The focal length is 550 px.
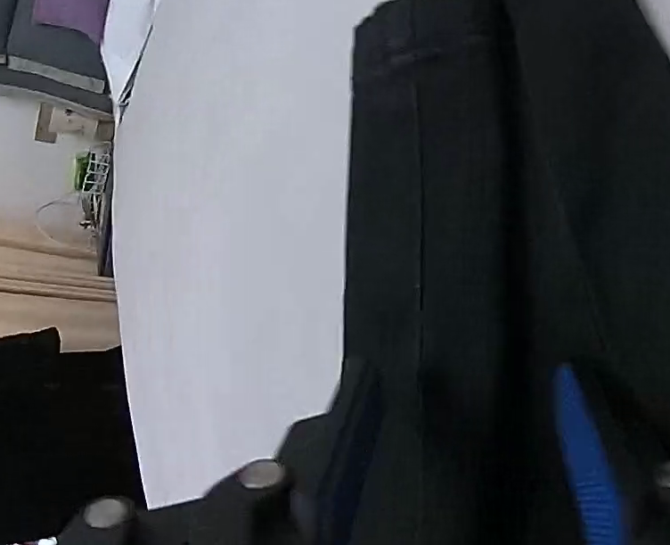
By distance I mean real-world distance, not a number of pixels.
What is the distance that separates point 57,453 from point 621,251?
4.965 feet

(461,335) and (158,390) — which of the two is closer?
(461,335)

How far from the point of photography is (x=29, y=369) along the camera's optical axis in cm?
132.4

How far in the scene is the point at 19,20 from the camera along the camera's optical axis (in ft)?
4.639

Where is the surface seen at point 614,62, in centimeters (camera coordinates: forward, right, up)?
(10.3, 6.0, 4.7)

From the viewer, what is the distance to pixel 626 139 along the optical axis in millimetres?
101

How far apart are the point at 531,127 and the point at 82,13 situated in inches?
56.72

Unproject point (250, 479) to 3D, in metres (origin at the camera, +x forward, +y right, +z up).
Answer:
(0.082, -0.014, -0.032)

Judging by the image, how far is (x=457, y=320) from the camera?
0.130m

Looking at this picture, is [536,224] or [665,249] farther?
[536,224]

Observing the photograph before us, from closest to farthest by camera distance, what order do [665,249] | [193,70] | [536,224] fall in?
[665,249], [536,224], [193,70]

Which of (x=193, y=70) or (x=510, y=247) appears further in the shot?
(x=193, y=70)

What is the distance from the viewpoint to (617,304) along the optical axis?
0.100 m

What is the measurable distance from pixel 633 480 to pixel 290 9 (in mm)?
343

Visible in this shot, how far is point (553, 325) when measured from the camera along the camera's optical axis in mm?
115

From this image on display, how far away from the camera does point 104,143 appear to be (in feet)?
5.926

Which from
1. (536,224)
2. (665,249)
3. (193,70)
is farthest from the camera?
(193,70)

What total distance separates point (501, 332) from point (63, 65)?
1.819 m

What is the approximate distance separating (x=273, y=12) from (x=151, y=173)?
438 mm

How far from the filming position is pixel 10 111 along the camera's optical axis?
5.555 ft

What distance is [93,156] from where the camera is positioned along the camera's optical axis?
176.2cm

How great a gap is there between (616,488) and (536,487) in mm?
49

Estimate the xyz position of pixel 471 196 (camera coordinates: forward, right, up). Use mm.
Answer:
(131, 33, 19)
